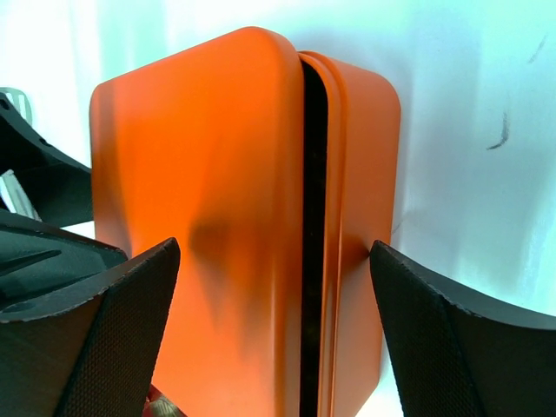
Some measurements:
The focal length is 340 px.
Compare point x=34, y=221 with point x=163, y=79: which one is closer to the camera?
point x=163, y=79

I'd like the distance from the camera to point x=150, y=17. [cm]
around 26.7 centimetres

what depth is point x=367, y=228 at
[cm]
around 13.9 centimetres

